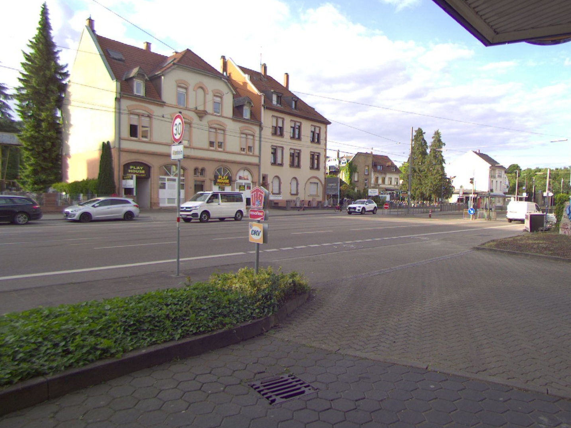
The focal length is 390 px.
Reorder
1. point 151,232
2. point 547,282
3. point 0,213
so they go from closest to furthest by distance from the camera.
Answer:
point 547,282 → point 151,232 → point 0,213

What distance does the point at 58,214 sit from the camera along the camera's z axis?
26.0 meters

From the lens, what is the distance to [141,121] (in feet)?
115

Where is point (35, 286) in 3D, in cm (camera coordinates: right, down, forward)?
(-440, 123, 724)

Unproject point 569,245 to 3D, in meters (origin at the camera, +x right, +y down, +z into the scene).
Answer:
(8.74, 0.93, 11.61)

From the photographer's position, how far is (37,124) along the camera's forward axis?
40580mm

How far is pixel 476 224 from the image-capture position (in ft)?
87.7

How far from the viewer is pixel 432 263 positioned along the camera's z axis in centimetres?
1014

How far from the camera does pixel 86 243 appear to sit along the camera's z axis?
1289 centimetres

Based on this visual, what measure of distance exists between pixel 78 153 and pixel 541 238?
1514 inches

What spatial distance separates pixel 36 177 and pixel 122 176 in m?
13.7

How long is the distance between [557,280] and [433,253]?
179 inches

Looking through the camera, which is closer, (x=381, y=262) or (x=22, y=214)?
(x=381, y=262)

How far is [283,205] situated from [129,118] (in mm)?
17920

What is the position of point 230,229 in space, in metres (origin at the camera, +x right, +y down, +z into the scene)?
(-2.55, 0.71, 18.58)

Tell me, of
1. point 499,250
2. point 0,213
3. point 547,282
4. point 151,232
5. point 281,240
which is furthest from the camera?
point 0,213

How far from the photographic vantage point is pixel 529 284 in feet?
23.9

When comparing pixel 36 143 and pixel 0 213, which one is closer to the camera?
pixel 0 213

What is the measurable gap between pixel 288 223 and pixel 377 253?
11.0 m

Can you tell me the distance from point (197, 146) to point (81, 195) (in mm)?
11411

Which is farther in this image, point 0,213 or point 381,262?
point 0,213

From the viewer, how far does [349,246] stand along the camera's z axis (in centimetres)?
1422

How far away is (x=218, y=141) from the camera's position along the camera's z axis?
43590mm
